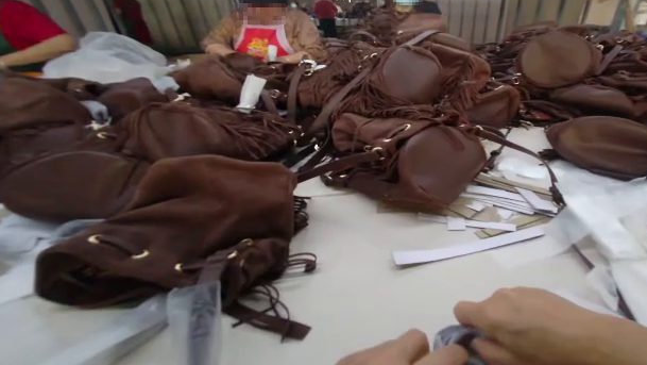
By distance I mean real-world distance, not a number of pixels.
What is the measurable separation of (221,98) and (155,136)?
29.0 centimetres

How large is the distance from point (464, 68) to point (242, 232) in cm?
56.8

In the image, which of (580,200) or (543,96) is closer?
(580,200)

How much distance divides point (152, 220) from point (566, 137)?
639 millimetres

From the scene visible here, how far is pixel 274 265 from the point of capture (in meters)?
0.449

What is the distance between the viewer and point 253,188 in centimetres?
44.6

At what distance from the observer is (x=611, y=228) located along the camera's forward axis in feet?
1.232

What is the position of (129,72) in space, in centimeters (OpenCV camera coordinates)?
(-65.2, -51.8, 129.6)

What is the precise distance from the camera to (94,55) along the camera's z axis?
1.323 meters

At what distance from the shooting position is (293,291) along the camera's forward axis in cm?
42.8

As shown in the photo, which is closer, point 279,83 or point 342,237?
point 342,237

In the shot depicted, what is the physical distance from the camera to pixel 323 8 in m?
6.760

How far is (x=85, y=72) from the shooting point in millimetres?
1222

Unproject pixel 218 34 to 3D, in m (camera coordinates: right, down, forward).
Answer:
(-0.499, -0.950, 1.643)

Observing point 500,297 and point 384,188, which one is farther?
point 384,188

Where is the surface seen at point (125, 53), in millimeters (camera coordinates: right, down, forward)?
(-733, -663, 1407)

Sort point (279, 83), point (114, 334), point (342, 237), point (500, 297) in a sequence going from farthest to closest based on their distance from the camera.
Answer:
point (279, 83), point (342, 237), point (114, 334), point (500, 297)

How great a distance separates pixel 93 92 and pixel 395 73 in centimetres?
72.2

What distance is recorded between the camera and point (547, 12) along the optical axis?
2.179 meters

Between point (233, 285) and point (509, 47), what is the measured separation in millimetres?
1408

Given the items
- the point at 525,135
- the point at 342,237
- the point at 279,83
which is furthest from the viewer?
the point at 279,83

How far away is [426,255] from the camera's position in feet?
1.410

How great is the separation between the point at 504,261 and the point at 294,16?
1742mm
